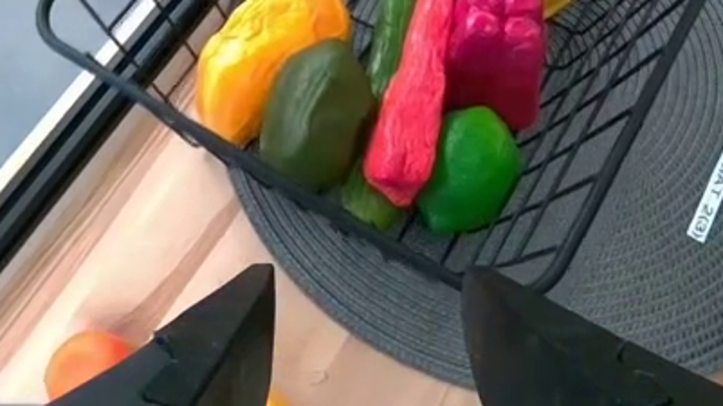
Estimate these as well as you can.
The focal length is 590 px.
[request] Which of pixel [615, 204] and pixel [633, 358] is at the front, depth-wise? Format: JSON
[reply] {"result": "pixel [633, 358]"}
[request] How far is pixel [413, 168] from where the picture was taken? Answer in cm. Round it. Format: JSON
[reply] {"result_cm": 26}
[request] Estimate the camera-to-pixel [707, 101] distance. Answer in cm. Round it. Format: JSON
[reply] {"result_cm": 34}
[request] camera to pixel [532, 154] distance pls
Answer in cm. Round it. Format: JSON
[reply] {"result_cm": 32}
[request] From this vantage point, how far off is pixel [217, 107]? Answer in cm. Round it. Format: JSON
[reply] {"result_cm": 29}
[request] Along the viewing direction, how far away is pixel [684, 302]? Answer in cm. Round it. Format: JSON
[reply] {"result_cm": 30}
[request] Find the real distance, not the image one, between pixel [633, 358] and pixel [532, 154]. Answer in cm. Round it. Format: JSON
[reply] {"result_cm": 26}
